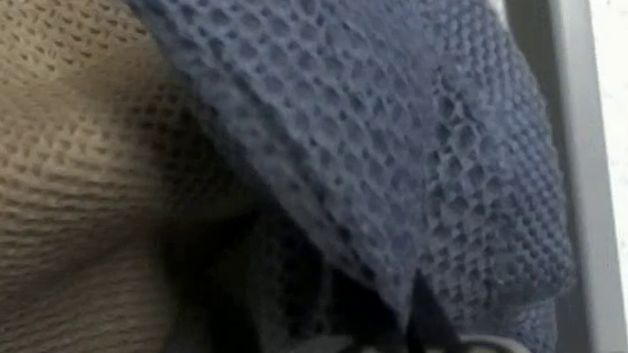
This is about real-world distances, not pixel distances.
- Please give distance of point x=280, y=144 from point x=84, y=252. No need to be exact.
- 95 mm
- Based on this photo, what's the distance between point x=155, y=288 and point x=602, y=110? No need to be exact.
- 157 mm
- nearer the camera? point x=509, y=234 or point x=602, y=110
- point x=509, y=234
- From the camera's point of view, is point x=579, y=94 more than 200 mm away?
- yes
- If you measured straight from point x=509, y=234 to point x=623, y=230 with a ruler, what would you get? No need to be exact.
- 140 mm
